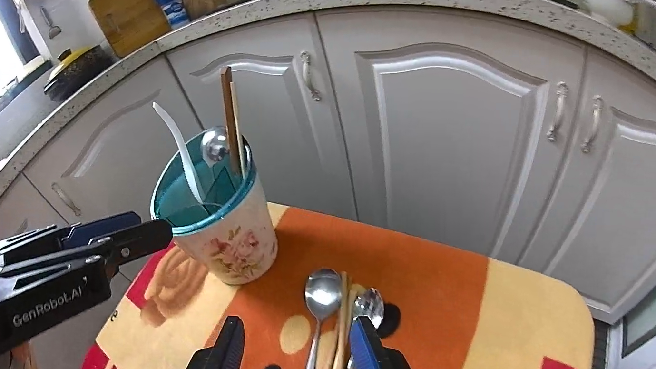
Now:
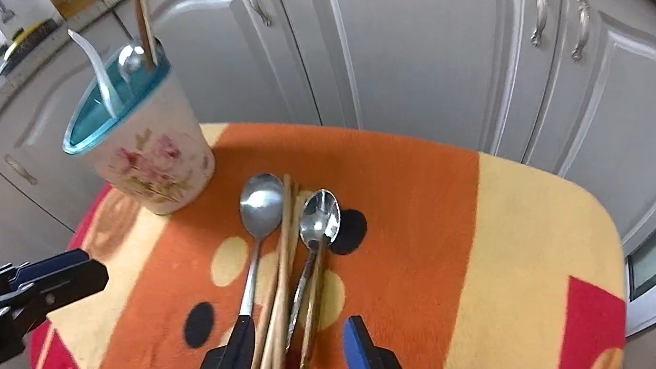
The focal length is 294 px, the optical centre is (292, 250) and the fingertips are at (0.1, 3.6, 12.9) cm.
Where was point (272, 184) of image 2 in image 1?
[332, 278]
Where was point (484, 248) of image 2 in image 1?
[485, 335]
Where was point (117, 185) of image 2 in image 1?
[199, 260]
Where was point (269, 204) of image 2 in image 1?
[330, 294]
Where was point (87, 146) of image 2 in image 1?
[186, 232]
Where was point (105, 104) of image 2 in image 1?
[188, 182]
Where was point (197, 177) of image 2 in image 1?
[266, 260]
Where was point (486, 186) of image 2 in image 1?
[491, 286]
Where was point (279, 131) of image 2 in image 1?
[334, 225]
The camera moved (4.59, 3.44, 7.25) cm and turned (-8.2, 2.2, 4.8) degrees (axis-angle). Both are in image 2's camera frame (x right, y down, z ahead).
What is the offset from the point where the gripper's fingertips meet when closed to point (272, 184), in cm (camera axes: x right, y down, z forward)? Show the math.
In image 1: (332, 278)
Lens distortion: small
Without the rotation = (332, 278) rotated by (8.2, -2.2, -4.8) degrees = (321, 233)
Parallax in x = 321 - 272 = 49 px
Pixels from centre = 321 - 292 = 29 px
Depth = (focal length × move right - pixels from centre × move ahead) / parallax = (294 × 4.59 - 29 × 7.25) / 49 = (1349.46 - 210.25) / 49 = 1139.21 / 49 = 23.2 cm
Right of the camera = (x - centre x) × depth / focal length = (272 - 292) × 23.2 / 294 = -1.6 cm
Down from the camera = (y - centre y) × depth / focal length = (184 - 250) × 23.2 / 294 = -5.2 cm
Offset = (right, down, depth) - fingertips = (-1.6, -5.2, 23.2) - (0.1, 3.6, 12.9) = (-1.7, -8.8, 10.3) cm
Would closing now pinch that exact spot? no
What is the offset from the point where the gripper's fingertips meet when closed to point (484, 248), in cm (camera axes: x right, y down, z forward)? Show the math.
In image 1: (485, 335)
Lens distortion: too large to triangulate
Depth ≈ 16.9 cm
Right of the camera ≈ 13.1 cm
Down from the camera ≈ -0.1 cm
Offset = (right, down, depth) - fingertips = (13.1, -0.1, 16.9) - (0.1, 3.6, 12.9) = (13.0, -3.7, 4.0) cm
Would closing now pinch that exact spot? no
